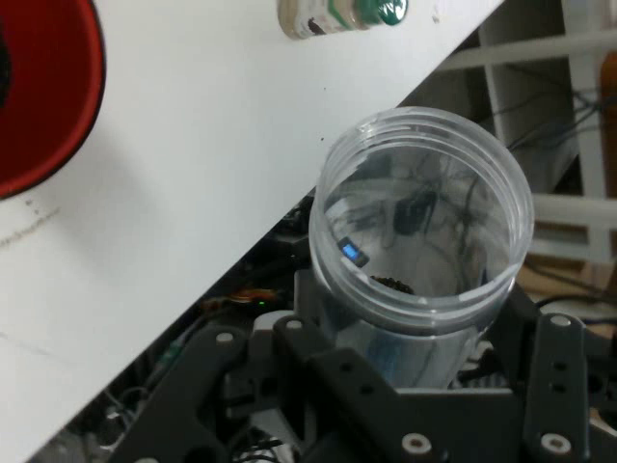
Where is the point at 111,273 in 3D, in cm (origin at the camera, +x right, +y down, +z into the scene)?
(-13.6, 2.9, 40.4)

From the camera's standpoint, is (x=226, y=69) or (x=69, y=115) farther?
(x=226, y=69)

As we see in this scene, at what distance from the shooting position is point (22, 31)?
0.33 meters

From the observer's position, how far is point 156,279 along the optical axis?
0.43 metres

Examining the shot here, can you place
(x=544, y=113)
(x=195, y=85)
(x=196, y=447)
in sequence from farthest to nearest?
(x=544, y=113), (x=195, y=85), (x=196, y=447)

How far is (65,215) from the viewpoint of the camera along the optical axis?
1.235ft

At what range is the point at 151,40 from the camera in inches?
15.95

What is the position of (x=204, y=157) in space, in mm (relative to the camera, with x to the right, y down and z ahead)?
(-80, -56, 447)

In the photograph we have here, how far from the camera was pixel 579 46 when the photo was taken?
1.15m

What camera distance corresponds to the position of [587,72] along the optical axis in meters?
1.21

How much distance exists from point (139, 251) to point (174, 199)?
4.6cm

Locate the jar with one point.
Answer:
(421,206)

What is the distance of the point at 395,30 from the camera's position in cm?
59.2

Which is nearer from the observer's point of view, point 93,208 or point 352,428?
point 352,428

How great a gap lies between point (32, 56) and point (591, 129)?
121.1 cm

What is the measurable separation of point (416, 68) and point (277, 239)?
368mm

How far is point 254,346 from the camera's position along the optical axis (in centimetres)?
14.7

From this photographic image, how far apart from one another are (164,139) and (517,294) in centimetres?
31.0
